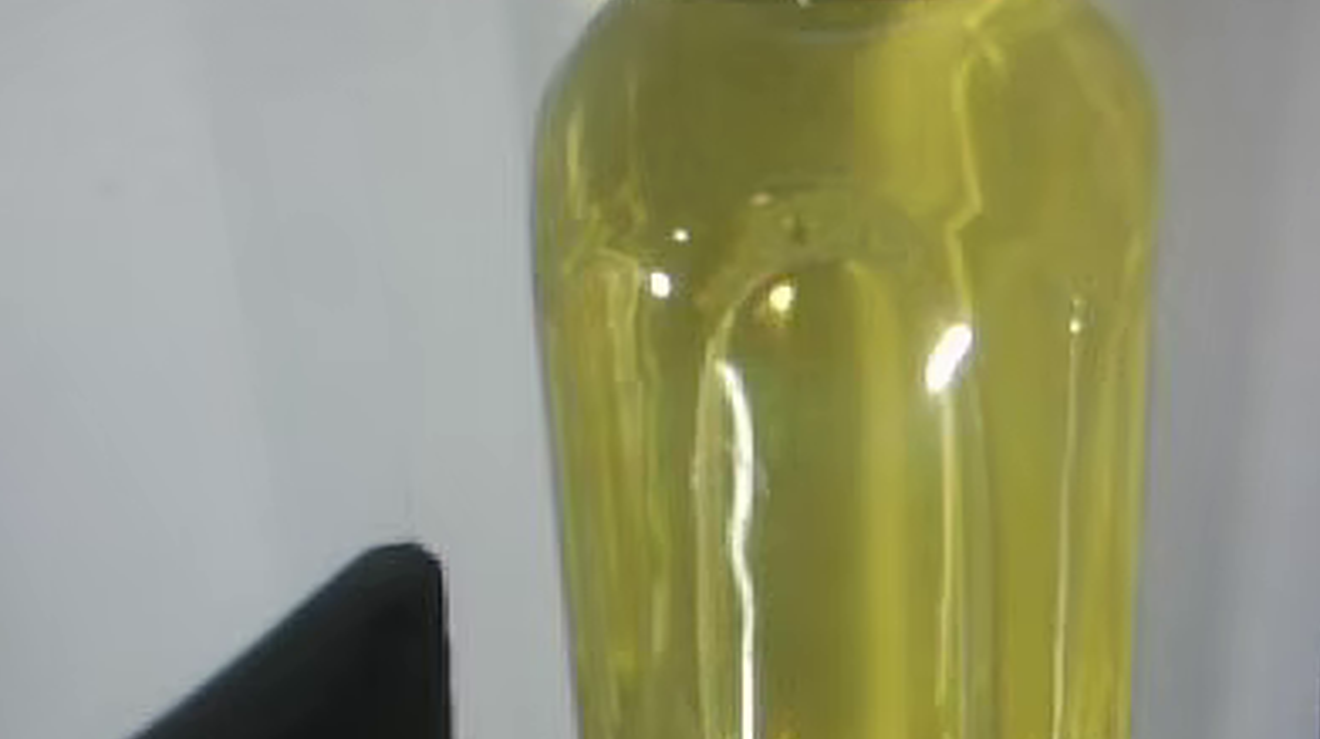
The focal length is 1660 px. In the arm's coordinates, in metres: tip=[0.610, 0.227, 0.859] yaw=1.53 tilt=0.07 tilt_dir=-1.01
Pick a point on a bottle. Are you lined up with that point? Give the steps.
Bottle: at (842, 254)
Where the gripper would land: (906, 422)
Error right in the picture ≈ -0.007 m
Error up in the picture ≈ 0.017 m
Picture right, in the arm's axes = (cos(yaw), sin(yaw)) = (cos(1.53), sin(1.53)) = (0.041, 0.999)
Picture up, in the arm's axes = (-sin(yaw), cos(yaw)) = (-0.999, 0.041)
Move = error right × picture right + error up × picture up = -0.007 × (0.041, 0.999) + 0.017 × (-0.999, 0.041) = (-0.017, -0.006) m
New position = tip + move = (0.610, 0.227) + (-0.017, -0.006) = (0.593, 0.221) m
Length of the move = √((-0.017)² + (-0.006)²) = 0.018 m
Lined up (within 0.02 m)? 0.018 < 0.02, so yes
